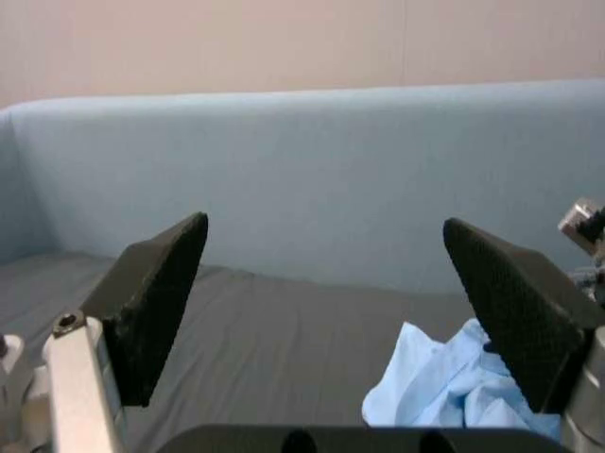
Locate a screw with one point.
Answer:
(64, 324)

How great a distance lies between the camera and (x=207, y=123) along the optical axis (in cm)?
66.2

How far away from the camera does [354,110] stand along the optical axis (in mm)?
597

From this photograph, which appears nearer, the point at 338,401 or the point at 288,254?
the point at 338,401

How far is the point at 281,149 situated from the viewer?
640mm

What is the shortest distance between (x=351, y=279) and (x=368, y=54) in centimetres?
44.9

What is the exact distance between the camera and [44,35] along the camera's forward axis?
3.154 feet

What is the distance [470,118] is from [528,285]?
0.559 metres

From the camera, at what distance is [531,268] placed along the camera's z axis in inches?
3.52

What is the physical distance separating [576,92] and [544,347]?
639 mm

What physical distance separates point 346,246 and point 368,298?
9.4cm

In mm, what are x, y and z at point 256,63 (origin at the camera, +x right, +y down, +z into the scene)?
(-121, -346, 859)

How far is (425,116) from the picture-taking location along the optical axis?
572mm

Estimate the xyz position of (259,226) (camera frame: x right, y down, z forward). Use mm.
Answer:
(-92, -1, 704)

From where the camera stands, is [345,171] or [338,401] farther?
[345,171]

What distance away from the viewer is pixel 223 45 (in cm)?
86.2

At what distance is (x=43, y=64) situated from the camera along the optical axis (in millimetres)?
986

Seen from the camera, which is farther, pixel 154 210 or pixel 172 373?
pixel 154 210
